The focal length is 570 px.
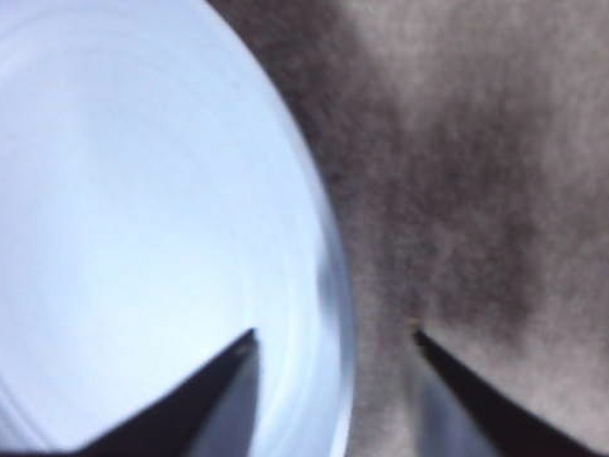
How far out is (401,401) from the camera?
15.1 centimetres

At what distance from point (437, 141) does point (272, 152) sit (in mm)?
43

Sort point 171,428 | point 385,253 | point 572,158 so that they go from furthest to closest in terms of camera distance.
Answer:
point 385,253 > point 572,158 > point 171,428

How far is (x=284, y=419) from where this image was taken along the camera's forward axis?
0.157 meters

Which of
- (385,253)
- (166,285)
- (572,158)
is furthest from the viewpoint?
(166,285)

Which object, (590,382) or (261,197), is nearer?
(590,382)

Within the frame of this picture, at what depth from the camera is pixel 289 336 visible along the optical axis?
15.5 centimetres

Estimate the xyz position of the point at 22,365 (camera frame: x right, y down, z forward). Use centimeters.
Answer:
(-9.8, 4.8, 20.5)

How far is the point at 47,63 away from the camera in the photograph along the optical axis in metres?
0.174

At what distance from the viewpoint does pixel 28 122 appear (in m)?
0.185

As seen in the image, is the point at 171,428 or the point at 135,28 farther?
the point at 135,28

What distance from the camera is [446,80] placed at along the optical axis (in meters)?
0.132

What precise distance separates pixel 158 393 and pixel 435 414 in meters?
0.103

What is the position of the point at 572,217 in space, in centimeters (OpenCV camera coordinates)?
(5.8, -0.3, 12.3)

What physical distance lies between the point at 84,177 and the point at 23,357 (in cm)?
7.1

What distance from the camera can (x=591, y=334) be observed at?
4.92 inches

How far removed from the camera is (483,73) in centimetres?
12.7

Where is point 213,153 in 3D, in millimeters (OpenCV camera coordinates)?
(-25, -20, 157)

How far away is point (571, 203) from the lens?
123 millimetres

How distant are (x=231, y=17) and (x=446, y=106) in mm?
65

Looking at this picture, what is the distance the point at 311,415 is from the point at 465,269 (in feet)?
0.184

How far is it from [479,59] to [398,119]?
0.023m
